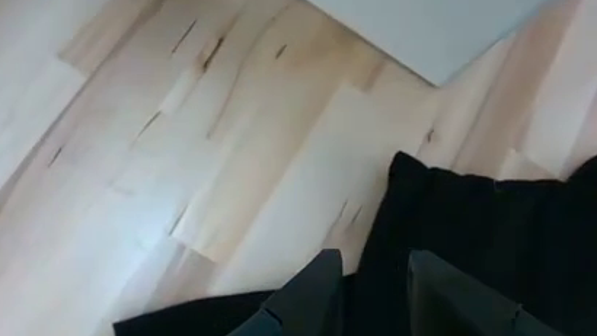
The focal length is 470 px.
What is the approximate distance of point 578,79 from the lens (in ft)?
1.200

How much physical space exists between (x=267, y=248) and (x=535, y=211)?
18.7cm

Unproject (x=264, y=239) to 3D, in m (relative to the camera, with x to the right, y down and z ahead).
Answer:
(-0.021, 0.046, 0.303)

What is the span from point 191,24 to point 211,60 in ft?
0.093

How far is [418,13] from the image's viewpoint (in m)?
0.286

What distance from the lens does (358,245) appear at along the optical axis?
31.1 cm

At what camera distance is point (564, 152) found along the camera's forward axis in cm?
35.0

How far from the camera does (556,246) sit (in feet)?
1.021

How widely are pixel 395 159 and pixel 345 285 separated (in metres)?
0.090

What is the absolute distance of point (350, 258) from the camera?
308mm

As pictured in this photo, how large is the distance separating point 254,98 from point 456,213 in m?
0.157

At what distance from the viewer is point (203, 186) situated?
30.4cm

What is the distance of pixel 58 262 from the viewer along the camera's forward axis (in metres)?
0.279

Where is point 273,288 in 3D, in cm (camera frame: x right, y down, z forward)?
(-1.6, 7.6, 29.6)

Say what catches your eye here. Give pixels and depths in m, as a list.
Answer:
- black garment (520,258): 0.310 m
